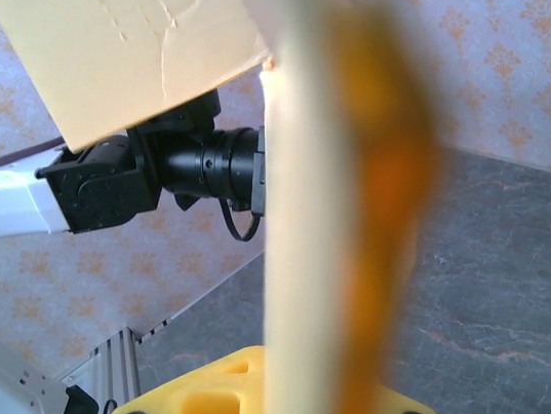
**When you look at this photo, can you tell me which of the two, pixel column 482, row 294 or pixel column 156, row 354, is positioned farther away from the camera that took it?**
Pixel column 156, row 354, I'd say.

**Pixel column 464, row 204 vs pixel column 175, row 116: how much deeper into the scene is the first? Answer in centimetres.**
Pixel column 464, row 204 is 34cm farther back.

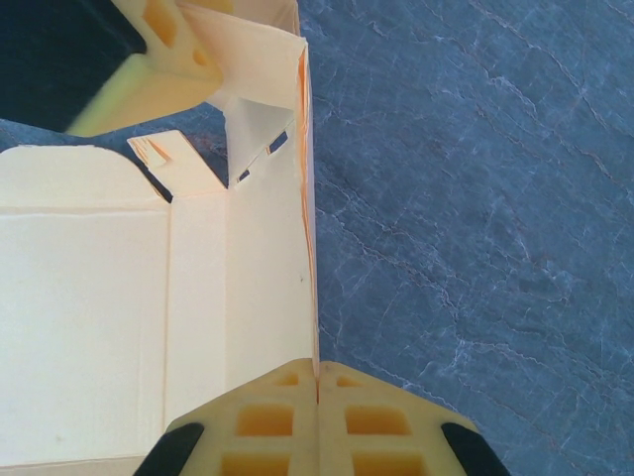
**When you look at this photo, can you tell me which of the two, pixel column 424, row 142 or pixel column 228, row 354, is positioned farther away from the camera that took it?**
Pixel column 424, row 142, I'd say.

